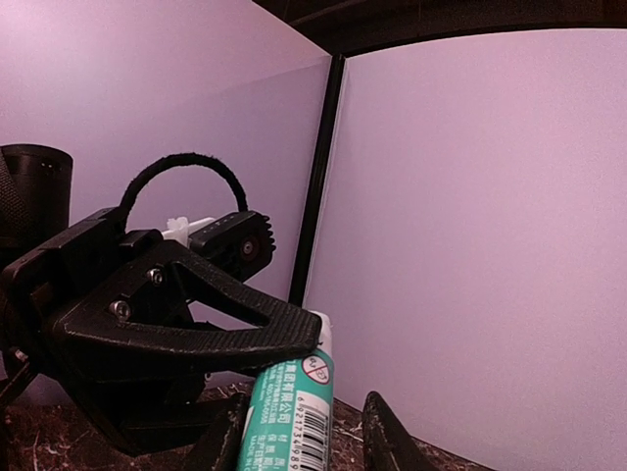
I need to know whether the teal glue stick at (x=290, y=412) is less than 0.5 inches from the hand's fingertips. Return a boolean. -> False
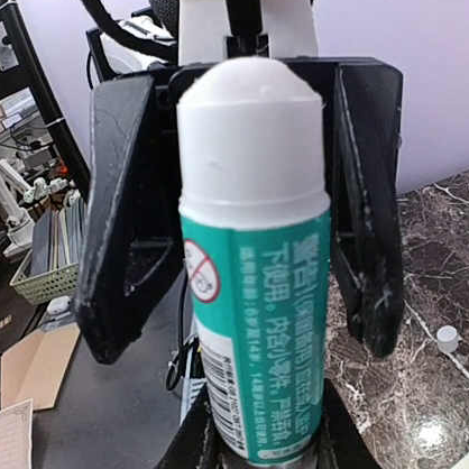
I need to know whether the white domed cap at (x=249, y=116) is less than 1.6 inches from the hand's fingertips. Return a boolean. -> False
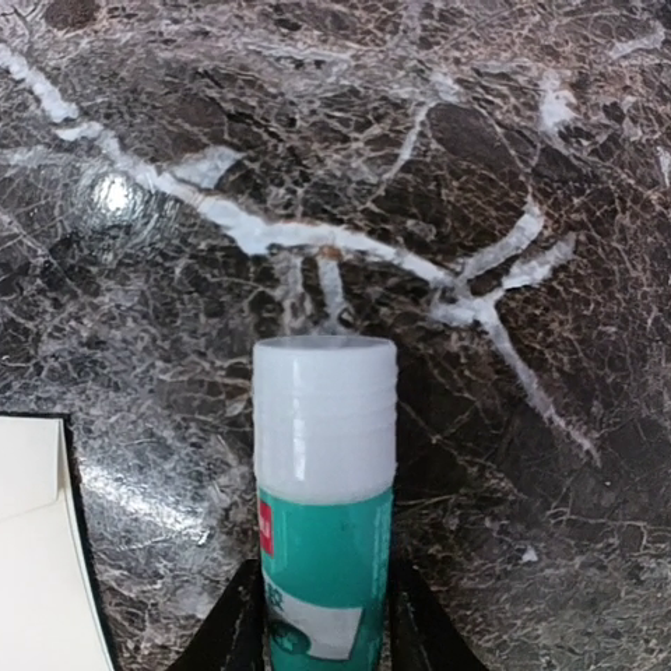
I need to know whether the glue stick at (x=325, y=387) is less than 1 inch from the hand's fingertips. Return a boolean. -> False
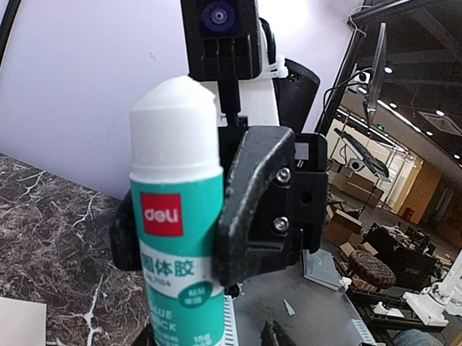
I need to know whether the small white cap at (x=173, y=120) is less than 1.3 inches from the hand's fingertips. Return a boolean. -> False
